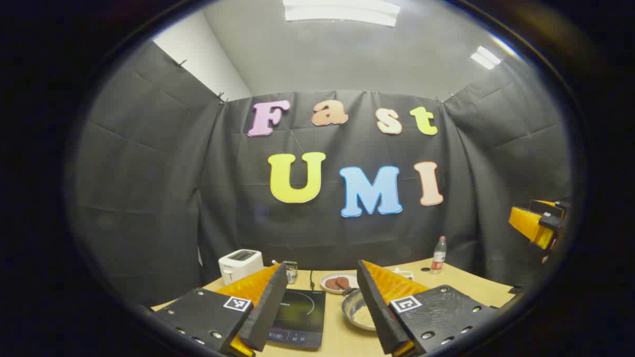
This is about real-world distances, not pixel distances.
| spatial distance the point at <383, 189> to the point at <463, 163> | 75.8 centimetres |
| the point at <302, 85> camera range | 243.9 centimetres |
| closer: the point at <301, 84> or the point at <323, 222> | the point at <323, 222> |
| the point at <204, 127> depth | 105.6 centimetres |
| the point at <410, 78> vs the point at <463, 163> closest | the point at <463, 163> |
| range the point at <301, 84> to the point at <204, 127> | 200.7 centimetres |
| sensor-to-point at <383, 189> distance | 96.3 centimetres |
